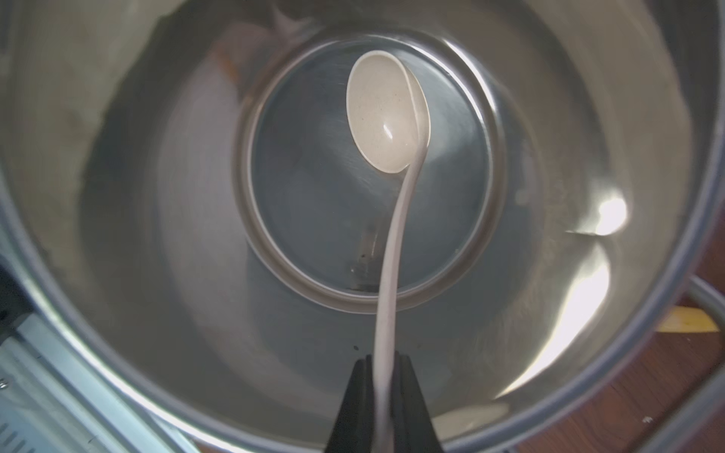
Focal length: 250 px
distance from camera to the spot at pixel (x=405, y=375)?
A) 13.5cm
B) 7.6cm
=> B
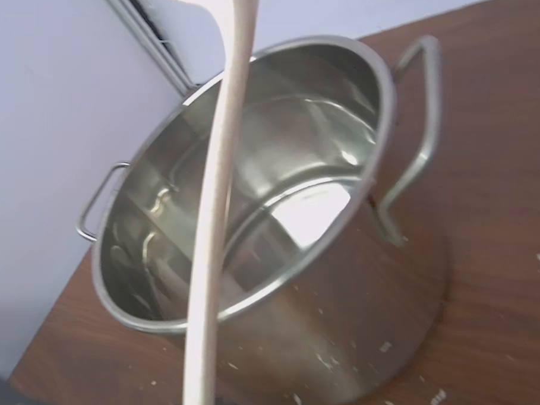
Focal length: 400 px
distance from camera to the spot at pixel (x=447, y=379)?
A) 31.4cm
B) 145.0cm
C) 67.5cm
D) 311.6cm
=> A
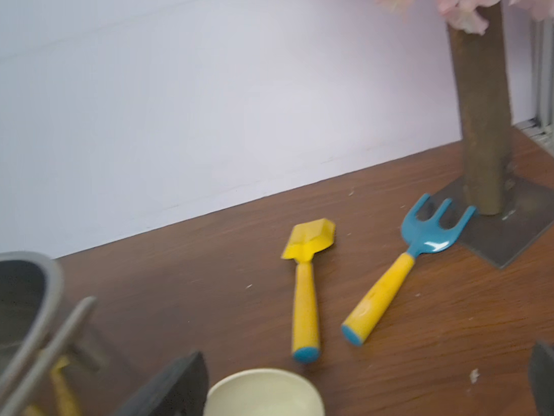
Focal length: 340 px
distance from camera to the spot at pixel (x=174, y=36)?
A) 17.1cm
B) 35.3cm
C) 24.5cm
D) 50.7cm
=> D
